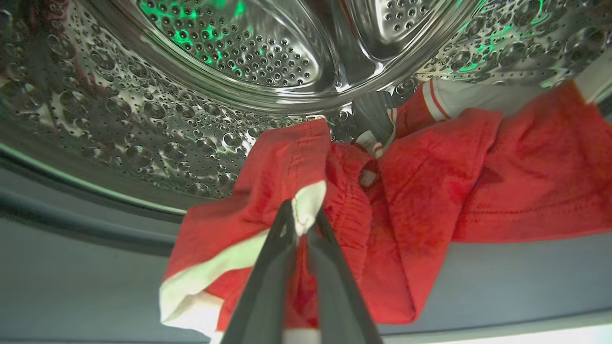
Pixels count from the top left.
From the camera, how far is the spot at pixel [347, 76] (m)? 0.318 meters.
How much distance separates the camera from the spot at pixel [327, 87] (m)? 0.332 meters.
